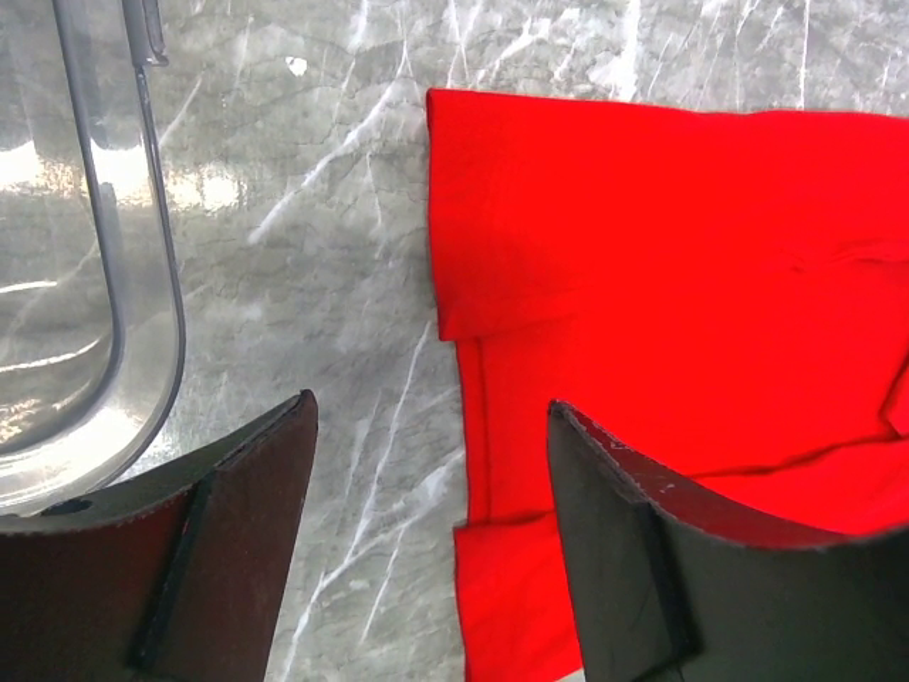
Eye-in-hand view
> How far does the hand have to reach forward to get level with the cloth @ (689, 276)? Reply in plain English.
Along the gripper's pointing direction, the cloth @ (689, 276) lies ahead of the fingertips by 12.4 centimeters.
> Relative to where the hand is now, is the cloth @ (689, 276) left or right? Reply in plain English.
To reach the cloth @ (689, 276), the hand has to go right.
